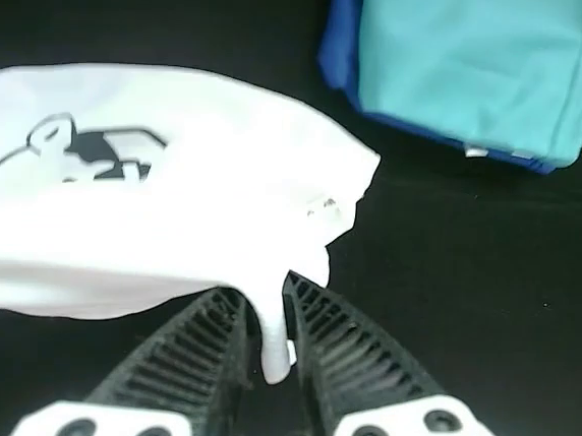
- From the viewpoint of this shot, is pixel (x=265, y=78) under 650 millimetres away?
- yes
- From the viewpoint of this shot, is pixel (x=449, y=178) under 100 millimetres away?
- no
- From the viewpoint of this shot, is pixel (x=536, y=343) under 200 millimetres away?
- no
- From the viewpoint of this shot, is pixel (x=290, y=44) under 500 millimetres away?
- yes
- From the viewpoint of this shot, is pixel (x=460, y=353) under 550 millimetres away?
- yes
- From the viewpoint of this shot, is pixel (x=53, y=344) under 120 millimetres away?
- no
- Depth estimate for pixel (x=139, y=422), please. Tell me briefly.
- Roughly 76 millimetres from the viewpoint.
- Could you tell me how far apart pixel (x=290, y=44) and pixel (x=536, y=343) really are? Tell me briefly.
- approx 266 millimetres
